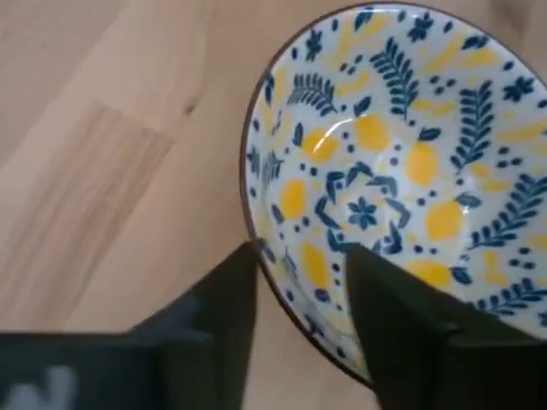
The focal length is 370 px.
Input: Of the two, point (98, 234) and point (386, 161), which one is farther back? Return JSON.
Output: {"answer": "point (386, 161)"}
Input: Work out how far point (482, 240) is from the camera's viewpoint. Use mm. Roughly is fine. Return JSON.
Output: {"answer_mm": 148}
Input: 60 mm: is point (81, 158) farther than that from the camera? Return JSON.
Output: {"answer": true}
